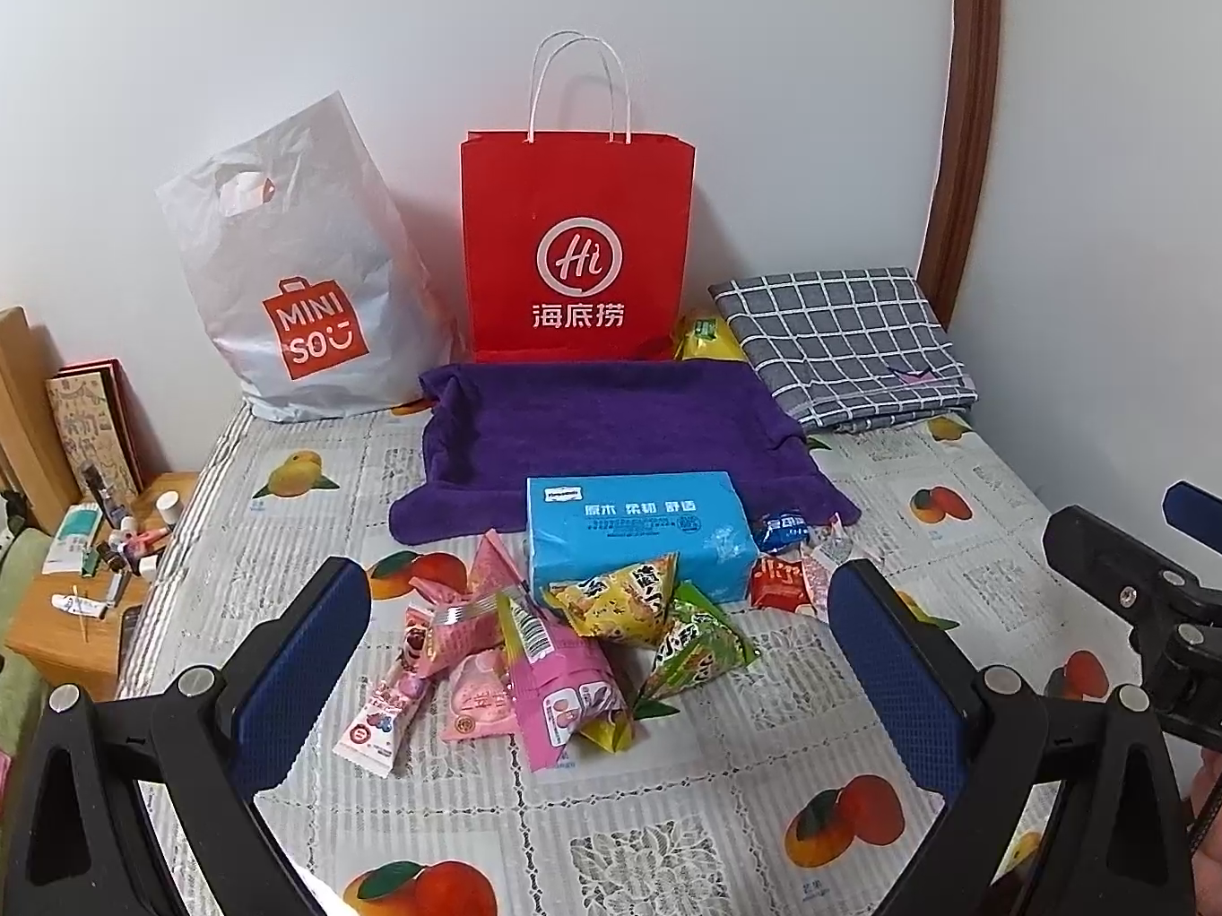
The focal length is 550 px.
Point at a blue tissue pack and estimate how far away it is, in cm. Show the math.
Location: (637, 532)
Edges: (528, 537), (753, 537)
Apparent size = 753 - 528 = 225 px
True size ≈ 15.4 cm
Distance from the camera = focal length × true size / apparent size = 550 × 15.4 / 225 = 37.6 cm
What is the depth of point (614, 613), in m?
0.303
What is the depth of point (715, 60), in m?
0.561
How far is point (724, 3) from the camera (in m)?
0.520
